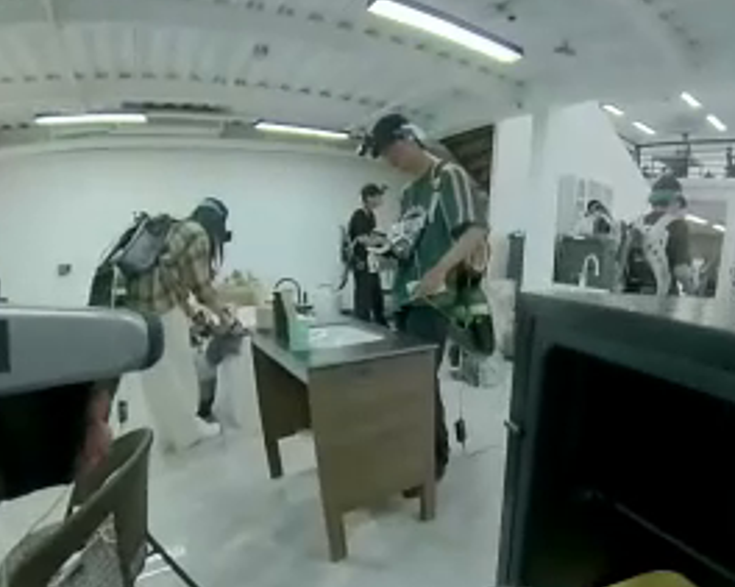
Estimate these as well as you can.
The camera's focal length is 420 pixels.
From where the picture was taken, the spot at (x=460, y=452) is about 210.0 cm away.
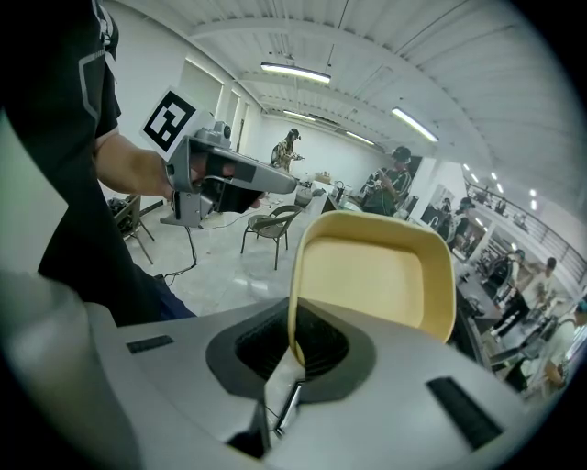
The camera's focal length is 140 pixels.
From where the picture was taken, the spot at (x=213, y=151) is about 11.6 cm away.
